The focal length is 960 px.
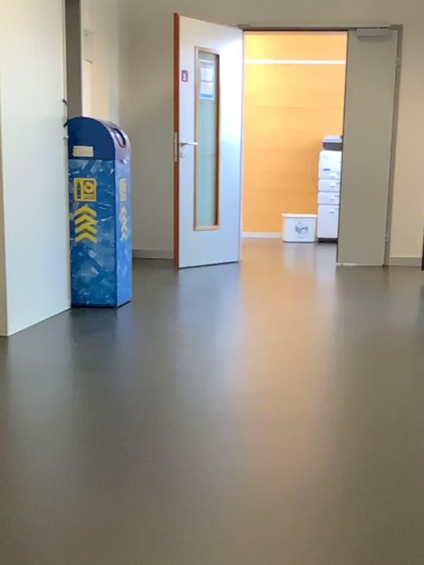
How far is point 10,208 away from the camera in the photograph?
470 centimetres

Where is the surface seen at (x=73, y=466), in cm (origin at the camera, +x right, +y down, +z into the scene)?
(-38, 50, 260)

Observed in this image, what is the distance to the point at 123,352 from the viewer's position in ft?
13.9

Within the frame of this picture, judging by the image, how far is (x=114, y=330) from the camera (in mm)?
4828

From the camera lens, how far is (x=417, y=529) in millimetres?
2154

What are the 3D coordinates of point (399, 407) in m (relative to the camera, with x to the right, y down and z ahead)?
(0.64, 0.43, 3.27)

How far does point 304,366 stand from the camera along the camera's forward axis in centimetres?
390

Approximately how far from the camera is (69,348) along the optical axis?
436 cm

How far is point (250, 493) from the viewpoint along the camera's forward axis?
2397mm

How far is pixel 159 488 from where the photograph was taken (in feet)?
7.96

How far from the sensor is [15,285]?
4.80 meters
